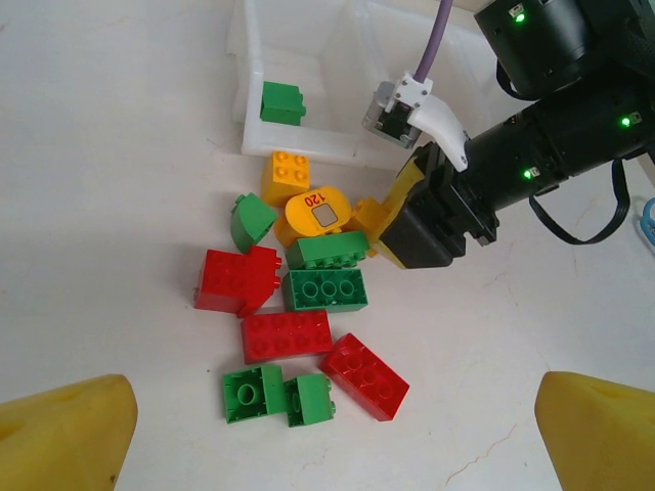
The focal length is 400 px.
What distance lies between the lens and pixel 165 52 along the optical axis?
0.379 metres

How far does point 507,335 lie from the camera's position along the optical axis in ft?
1.328

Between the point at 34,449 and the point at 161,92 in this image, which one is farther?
the point at 161,92

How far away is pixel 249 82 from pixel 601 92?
0.781 ft

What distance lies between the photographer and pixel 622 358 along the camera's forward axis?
0.464m

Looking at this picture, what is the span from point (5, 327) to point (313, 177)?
0.261m

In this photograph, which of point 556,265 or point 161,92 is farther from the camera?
point 556,265

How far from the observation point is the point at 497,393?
0.370 meters

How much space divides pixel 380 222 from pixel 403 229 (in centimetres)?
6.6

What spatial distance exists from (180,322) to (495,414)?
284 millimetres

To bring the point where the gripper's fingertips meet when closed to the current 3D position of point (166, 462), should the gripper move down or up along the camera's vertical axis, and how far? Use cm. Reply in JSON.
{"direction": "down", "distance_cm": 10.0}

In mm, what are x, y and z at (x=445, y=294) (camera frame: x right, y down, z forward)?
(115, 48, 394)

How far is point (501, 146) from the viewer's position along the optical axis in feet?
0.850

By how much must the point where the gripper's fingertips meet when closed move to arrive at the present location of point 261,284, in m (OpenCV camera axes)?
(-0.049, -0.007, 0.192)

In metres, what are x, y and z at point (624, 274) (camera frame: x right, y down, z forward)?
(0.400, 0.040, 0.537)

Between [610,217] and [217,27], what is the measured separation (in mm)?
585

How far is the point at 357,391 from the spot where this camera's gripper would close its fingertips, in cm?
21.5

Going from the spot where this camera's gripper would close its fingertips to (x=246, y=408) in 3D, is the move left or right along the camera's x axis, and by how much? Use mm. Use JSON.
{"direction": "left", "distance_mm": 56}

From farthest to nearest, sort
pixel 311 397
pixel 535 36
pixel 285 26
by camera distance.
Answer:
pixel 285 26
pixel 311 397
pixel 535 36

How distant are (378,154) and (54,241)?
0.893 feet

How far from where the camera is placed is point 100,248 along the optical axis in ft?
0.928

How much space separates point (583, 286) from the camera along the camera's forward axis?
19.28 inches

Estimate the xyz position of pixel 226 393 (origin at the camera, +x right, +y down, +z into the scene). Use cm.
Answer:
(-6.7, 9.8, 26.6)

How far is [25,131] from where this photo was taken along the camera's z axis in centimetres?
29.6

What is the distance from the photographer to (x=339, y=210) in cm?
34.5

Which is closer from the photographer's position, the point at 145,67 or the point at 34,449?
the point at 34,449

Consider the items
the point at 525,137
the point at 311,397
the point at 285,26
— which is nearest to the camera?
the point at 525,137
